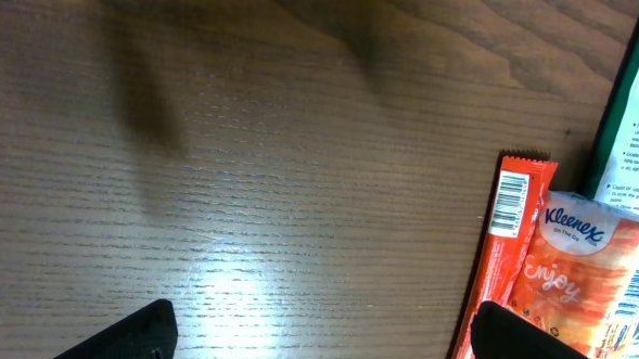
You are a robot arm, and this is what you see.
**Question:** What would it take, sideways and vertically, for the arm to point at the orange stick pack at (525, 177)? I need it in centimeters.
**Answer:** Right by 10.4 cm; up by 0.2 cm

**Question:** left shift needed to align gripper with the orange Kleenex pack at (592, 267)? (Y/N)
**Answer:** N

**Question:** Does the long green package at (626, 175) lie left or right of the jaws?
**Answer:** Right

**Question:** How much approach distance remains between the fingertips and the long green package at (626, 175)? I need it in centimeters.
**Answer:** ~10.7 cm

**Question:** How much further along its pointing direction must the tool tip go to reach the level of the orange Kleenex pack at (592, 267)? I need it in centimeters.
**Answer:** ~6.4 cm

**Question:** Report the depth value at the orange stick pack at (525, 177). I need it in centimeters.
**Answer:** ~17.8 cm

